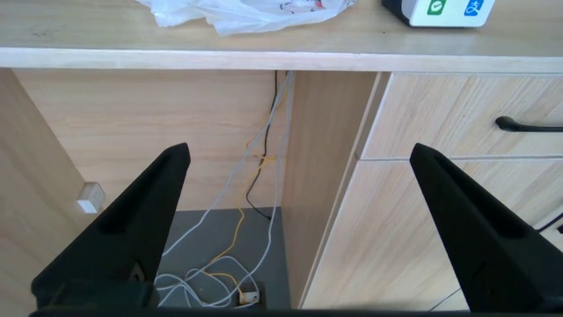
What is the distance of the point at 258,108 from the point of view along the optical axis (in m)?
0.859

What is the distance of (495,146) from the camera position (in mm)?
417

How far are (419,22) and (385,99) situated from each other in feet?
0.295

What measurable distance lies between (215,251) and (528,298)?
3.663 ft

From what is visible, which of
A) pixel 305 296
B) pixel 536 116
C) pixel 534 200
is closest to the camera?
pixel 536 116

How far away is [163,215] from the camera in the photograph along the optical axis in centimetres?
10.3

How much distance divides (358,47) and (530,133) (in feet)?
1.020

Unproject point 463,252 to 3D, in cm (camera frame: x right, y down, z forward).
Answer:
(6.2, 2.7, 9.3)

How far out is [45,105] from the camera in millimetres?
800

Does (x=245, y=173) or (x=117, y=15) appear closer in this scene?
(x=117, y=15)

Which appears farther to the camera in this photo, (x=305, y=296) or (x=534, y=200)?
(x=305, y=296)

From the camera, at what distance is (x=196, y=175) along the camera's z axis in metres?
1.062

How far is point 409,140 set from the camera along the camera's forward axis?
38.7 centimetres

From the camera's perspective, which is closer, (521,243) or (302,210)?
(521,243)

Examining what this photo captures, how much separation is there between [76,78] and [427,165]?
889 millimetres

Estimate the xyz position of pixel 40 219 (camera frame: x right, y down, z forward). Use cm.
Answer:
(-65.5, 14.3, 81.4)

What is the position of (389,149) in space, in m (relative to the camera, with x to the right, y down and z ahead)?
(0.159, -0.026, 0.397)

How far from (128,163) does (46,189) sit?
0.237 m

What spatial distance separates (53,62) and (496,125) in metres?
0.516

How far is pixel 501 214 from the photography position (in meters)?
0.087

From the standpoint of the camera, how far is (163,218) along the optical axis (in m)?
0.103

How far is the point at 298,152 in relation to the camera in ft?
2.510

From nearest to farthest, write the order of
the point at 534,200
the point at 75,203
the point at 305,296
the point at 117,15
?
the point at 117,15, the point at 534,200, the point at 305,296, the point at 75,203
